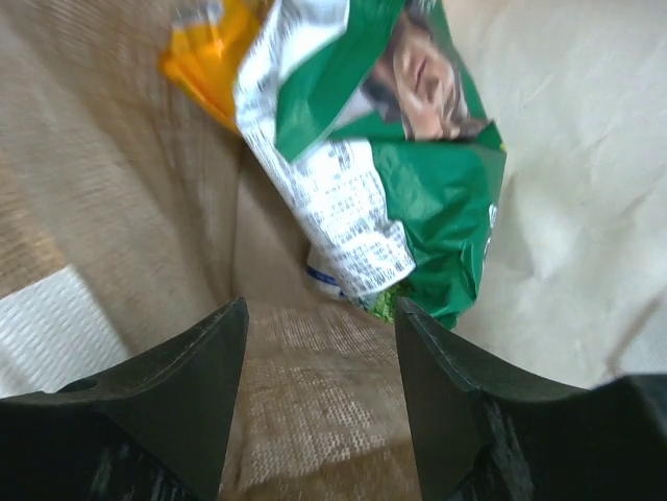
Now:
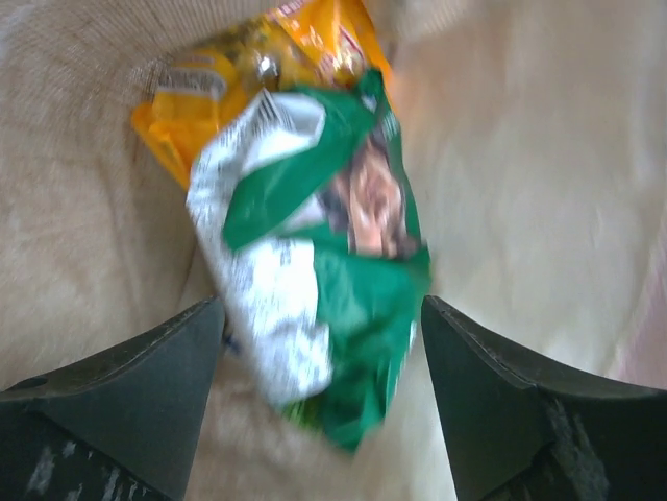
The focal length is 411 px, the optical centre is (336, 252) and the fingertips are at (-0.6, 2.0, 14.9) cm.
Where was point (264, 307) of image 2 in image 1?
[333, 214]
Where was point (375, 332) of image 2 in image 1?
[452, 218]
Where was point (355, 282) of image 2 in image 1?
[421, 172]
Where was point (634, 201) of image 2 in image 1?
out of view
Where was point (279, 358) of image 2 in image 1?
[359, 261]
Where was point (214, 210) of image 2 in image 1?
[264, 128]
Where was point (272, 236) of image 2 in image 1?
[325, 140]
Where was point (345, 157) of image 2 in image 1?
[382, 41]
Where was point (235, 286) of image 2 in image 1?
[301, 200]
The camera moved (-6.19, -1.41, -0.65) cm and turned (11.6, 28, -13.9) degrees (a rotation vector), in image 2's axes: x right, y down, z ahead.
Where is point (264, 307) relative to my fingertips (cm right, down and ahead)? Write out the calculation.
In image 1: (333, 214)
Lens distortion: small
Without the rotation = (333, 214) rotated by (-11.6, -28, 13.9) degrees = (115, 272)
Disparity in x = 115 - 264 = -149 px
Pixels from centre = 115 - 336 = -221 px
Depth = (focal length * move right - pixels from centre * move ahead) / disparity = (411 * (-6.19) - (-221) * (-0.65)) / (-149) = (-2544.09 - 143.65) / (-149) = -2687.74 / (-149) = 18.0 cm
Right of the camera = (x - centre x) * depth / focal length = (264 - 336) * 18.0 / 411 = -3.2 cm
Down from the camera = (y - centre y) * depth / focal length = (307 - 252) * 18.0 / 411 = 2.4 cm
Offset = (right, down, depth) - fingertips = (-3.2, 2.4, 18.0) - (-0.6, 2.0, 14.9) = (-2.6, 0.4, 3.1) cm
Would the fingertips close on that exact spot? no
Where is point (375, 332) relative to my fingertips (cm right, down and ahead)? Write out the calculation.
In image 1: (452, 218)
Lens distortion: small
Without the rotation = (452, 218) rotated by (-11.6, -28, 13.9) degrees = (243, 306)
Disparity in x = 243 - 375 = -132 px
Pixels from centre = 243 - 336 = -93 px
Depth = (focal length * move right - pixels from centre * move ahead) / disparity = (411 * (-6.19) - (-93) * (-0.65)) / (-132) = (-2544.09 - 60.45) / (-132) = -2604.54 / (-132) = 19.7 cm
Right of the camera = (x - centre x) * depth / focal length = (375 - 336) * 19.7 / 411 = 1.9 cm
Down from the camera = (y - centre y) * depth / focal length = (332 - 252) * 19.7 / 411 = 3.8 cm
Offset = (right, down, depth) - fingertips = (1.9, 3.8, 19.7) - (-0.6, 2.0, 14.9) = (2.5, 1.8, 4.8) cm
Would the fingertips close on that exact spot? no
